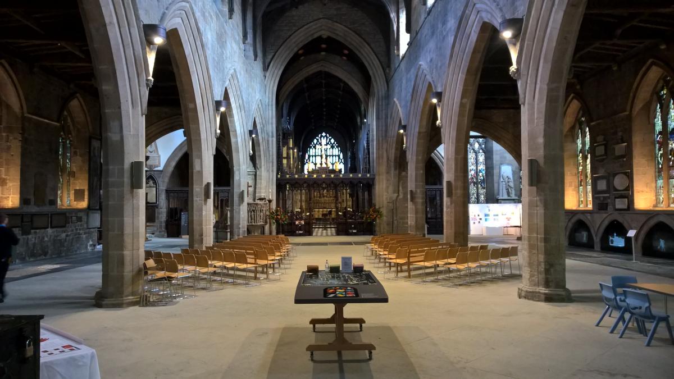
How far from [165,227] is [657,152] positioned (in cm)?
2442

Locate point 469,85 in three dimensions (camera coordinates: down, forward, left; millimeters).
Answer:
(-2917, 11773, -3709)

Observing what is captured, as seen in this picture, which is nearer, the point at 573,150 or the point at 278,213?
the point at 573,150

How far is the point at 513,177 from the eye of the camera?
26469 mm

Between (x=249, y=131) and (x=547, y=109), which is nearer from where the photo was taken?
(x=547, y=109)

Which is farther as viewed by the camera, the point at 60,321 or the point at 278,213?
the point at 278,213

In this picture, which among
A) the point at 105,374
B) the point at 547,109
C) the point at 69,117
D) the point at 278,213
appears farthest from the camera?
the point at 278,213

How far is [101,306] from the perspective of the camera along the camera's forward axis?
6.75m

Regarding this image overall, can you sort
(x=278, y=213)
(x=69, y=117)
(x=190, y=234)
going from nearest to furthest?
(x=190, y=234), (x=69, y=117), (x=278, y=213)

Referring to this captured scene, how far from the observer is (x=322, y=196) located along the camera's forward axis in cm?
2911

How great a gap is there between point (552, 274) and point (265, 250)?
231 inches

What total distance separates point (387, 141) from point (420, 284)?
15610mm

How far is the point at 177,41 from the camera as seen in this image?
10.6 meters

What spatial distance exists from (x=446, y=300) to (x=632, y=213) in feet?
31.6

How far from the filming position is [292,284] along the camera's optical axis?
870cm

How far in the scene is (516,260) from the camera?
12.5m

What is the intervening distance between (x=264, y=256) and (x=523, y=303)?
5.23m

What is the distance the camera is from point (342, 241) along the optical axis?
19.8m

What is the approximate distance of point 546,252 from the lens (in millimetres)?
7156

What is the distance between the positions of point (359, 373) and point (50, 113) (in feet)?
50.1

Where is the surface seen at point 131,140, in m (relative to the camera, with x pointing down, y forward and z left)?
(-0.84, 7.18, 3.50)

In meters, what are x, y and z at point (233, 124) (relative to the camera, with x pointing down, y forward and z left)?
(-2.53, 16.34, 4.00)

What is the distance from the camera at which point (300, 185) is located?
82.1ft
